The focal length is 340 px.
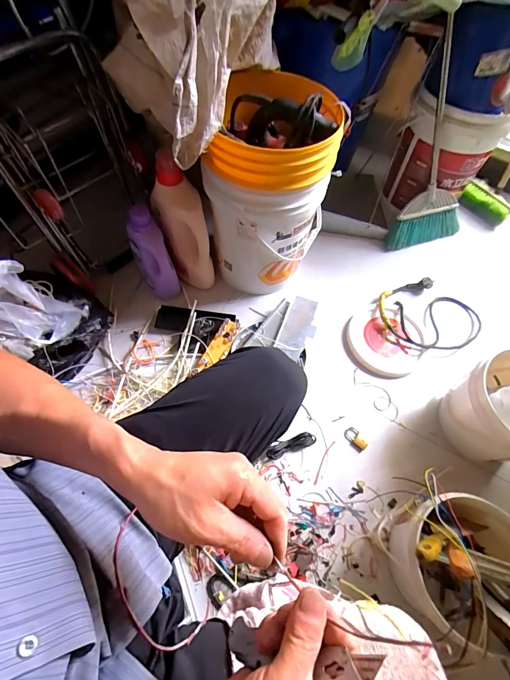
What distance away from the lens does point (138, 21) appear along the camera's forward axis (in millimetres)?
569

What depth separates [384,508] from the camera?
2.475 feet

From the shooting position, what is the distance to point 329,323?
959 mm

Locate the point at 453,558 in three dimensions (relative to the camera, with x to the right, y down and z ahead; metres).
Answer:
(0.329, 0.361, 0.557)

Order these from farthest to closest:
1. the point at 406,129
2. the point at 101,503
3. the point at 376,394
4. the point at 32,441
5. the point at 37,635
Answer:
the point at 406,129
the point at 376,394
the point at 101,503
the point at 32,441
the point at 37,635

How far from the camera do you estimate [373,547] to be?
71.0 cm

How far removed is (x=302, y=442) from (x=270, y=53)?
2.866 feet

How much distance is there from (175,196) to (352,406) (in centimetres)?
68.4

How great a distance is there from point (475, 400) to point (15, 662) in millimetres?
803

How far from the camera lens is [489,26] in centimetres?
79.6

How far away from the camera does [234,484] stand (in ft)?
0.83

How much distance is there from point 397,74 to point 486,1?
506 mm

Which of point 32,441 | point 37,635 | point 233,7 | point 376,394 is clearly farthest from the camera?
point 376,394

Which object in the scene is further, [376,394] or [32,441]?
[376,394]

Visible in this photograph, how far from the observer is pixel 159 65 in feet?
1.75

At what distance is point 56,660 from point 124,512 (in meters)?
0.17

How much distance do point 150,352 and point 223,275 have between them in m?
0.31

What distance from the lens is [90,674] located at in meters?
0.26

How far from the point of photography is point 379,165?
1.22 metres

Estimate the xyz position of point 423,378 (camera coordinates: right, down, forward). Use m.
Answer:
(0.455, 0.105, 0.910)

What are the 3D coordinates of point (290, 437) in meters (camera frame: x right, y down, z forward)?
(0.088, 0.237, 0.820)

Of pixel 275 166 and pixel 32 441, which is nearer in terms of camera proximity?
pixel 32 441

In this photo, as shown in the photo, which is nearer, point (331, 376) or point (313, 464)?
point (313, 464)
